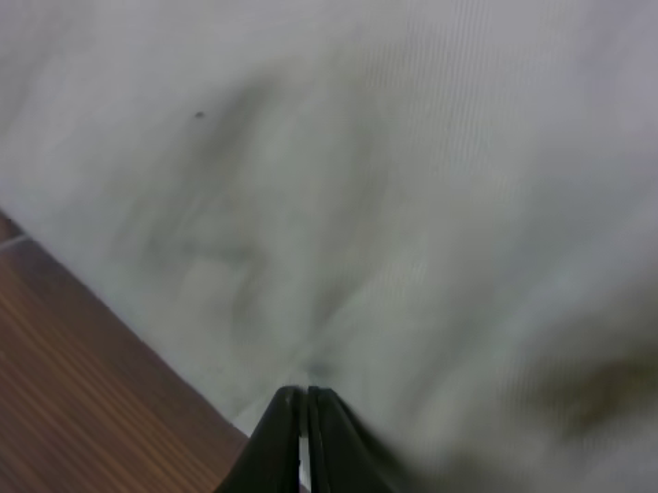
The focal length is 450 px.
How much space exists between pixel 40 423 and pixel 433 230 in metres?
0.224

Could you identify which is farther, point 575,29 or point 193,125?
point 193,125

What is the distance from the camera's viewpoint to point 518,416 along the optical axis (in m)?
0.147

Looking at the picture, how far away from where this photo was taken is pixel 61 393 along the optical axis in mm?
218

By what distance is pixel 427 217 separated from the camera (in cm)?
14.4

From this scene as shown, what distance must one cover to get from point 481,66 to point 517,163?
0.031 m

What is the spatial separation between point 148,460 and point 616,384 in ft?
0.667

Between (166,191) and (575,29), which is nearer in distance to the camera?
(575,29)

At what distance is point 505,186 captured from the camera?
138mm

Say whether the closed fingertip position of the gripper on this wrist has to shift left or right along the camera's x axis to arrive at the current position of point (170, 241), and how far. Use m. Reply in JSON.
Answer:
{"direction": "left", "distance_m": 0.058}

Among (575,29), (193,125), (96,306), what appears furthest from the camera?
(96,306)

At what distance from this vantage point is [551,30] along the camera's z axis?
0.132m

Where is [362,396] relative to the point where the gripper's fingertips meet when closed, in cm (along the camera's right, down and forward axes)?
(1.5, 1.5, 5.4)

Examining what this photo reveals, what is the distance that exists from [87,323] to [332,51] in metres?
0.164

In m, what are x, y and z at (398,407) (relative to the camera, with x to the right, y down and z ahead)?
(0.023, 0.053, 0.147)

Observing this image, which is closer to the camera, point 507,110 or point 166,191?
point 507,110

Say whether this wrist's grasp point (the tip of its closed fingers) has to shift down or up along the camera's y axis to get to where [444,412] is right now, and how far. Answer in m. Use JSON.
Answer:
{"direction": "down", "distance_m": 0.020}

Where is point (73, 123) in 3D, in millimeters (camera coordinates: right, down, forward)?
(-99, -47, 167)

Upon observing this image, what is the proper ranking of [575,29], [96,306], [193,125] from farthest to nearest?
[96,306] → [193,125] → [575,29]

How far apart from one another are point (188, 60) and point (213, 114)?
0.068 ft

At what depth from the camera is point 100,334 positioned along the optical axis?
0.669ft

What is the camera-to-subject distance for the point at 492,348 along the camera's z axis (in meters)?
0.145

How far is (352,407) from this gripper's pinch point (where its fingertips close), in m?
0.059

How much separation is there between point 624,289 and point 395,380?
0.075 m

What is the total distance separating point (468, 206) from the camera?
0.141 meters

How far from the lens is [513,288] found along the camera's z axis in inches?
5.61

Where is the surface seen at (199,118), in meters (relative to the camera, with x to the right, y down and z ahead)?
(-0.046, -0.046, 0.156)
